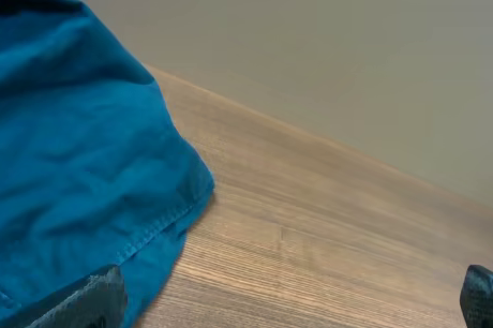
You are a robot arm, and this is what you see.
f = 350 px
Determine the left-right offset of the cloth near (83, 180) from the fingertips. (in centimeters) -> It comes to 15.9 cm to the left.
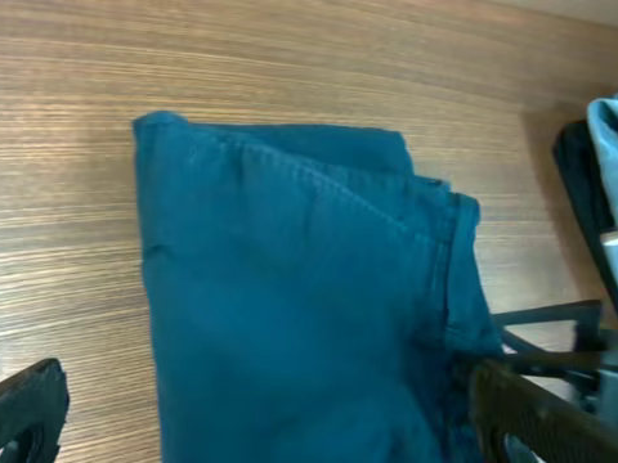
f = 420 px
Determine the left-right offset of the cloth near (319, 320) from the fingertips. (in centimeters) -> It comes to 3.4 cm to the right.
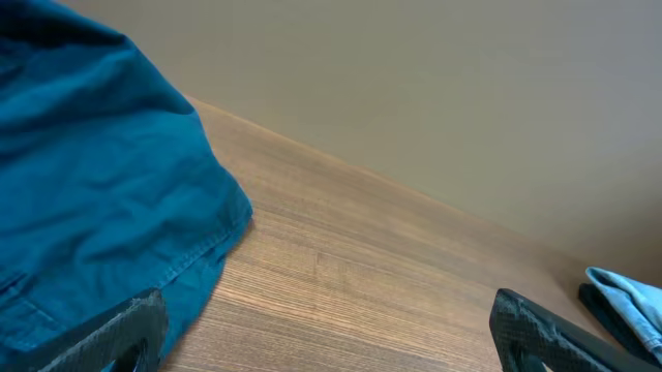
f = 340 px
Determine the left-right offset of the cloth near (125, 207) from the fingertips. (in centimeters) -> It comes to 15.9 cm to the left.
